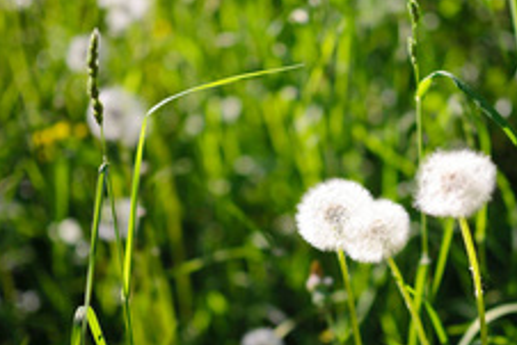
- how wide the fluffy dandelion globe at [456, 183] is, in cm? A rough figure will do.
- Close to 4 cm.
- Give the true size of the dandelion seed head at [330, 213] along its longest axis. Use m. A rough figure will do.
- It comes to about 0.04 m.
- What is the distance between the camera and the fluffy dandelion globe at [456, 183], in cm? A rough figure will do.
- I'd say 49 cm.
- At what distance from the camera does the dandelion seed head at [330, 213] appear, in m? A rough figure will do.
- 0.51 m or so.
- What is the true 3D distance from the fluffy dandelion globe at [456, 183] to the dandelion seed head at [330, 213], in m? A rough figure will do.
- Just about 0.07 m.
